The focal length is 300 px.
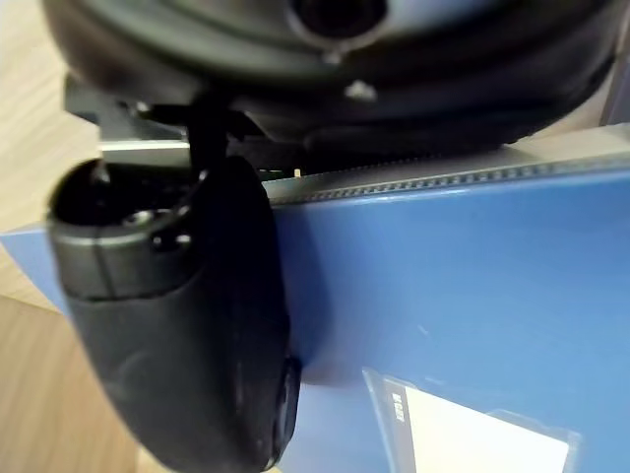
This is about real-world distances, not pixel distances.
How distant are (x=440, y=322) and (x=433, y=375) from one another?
0.02 meters

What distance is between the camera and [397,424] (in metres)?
0.10

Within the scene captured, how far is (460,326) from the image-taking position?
0.230 ft

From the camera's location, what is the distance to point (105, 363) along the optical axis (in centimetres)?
5.6

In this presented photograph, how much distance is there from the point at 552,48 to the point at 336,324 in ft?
0.24

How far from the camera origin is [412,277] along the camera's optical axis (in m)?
0.07

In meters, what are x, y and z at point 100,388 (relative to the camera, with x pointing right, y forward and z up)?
(-0.240, 0.320, -0.159)

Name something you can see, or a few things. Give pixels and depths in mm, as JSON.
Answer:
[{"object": "white label", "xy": [472, 434], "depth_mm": 92}]

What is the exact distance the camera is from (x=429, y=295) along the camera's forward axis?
0.07 metres

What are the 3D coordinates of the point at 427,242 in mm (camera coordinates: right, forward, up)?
(22, 61, 0)

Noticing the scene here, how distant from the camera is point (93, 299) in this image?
51mm

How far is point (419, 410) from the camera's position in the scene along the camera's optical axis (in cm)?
9.4

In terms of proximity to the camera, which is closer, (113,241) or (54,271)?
(113,241)

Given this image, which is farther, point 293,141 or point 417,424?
point 417,424

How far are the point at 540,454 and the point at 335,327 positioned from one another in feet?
0.23

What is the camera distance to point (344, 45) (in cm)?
4.1

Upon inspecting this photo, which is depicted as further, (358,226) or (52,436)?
(52,436)

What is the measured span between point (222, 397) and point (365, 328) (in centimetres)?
3.9
